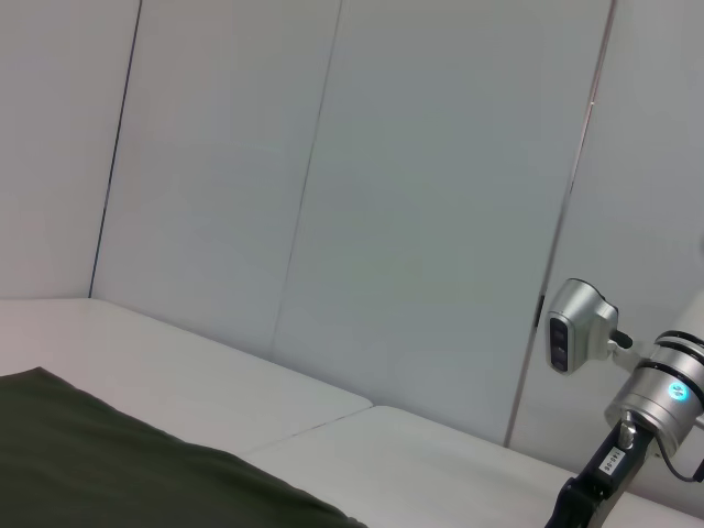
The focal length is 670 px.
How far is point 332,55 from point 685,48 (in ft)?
1.549

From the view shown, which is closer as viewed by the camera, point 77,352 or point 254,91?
point 77,352

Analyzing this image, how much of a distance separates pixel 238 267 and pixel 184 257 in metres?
0.109

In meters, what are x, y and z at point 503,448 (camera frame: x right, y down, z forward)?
(0.205, 0.233, 0.872)

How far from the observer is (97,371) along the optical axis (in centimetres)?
81.8

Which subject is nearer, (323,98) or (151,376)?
(151,376)

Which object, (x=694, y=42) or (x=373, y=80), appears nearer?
(x=694, y=42)

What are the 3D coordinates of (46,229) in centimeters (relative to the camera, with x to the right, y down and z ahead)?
(-48.1, -6.3, 109.2)

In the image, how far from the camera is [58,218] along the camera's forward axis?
1107mm

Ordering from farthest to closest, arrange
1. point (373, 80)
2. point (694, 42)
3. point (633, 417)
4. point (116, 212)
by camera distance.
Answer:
1. point (116, 212)
2. point (373, 80)
3. point (694, 42)
4. point (633, 417)

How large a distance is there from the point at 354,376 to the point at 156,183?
48.0 cm

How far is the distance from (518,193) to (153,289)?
2.083ft

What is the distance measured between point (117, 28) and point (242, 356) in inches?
22.93

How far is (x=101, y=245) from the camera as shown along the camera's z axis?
1198 mm

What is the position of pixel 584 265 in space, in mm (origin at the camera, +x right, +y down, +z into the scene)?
(301, -4, 844)

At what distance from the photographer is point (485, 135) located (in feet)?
2.954

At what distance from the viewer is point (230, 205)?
108.4cm

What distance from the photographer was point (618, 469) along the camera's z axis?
0.528 metres

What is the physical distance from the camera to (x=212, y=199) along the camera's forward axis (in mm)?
1098

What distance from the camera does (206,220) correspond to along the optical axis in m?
1.105

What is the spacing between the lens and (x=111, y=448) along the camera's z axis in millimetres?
608

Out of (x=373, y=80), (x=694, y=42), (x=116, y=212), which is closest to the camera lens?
(x=694, y=42)

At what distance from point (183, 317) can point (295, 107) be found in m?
0.396
